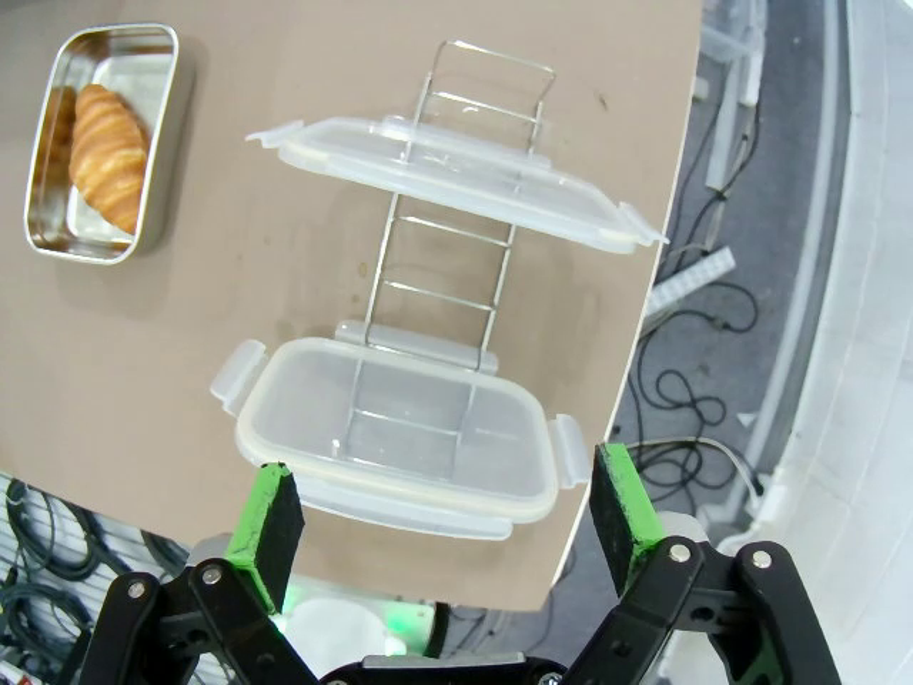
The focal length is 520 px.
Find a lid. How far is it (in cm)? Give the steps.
Location: (360, 420)
Edges: (248, 396), (553, 465)
Apparent span = sqrt((553 - 248)**2 + (465 - 396)**2) = 313 px
Actual span ~ 18.5 cm
Depth = focal length * actual span / apparent span = 520 * 18.5 / 313 = 30.7 cm
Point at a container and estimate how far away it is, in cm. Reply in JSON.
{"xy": [134, 60], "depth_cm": 33.1}
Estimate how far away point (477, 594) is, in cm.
45.3
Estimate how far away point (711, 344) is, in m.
1.37
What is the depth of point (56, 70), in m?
0.28
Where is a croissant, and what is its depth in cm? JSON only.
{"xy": [109, 156], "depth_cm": 31.0}
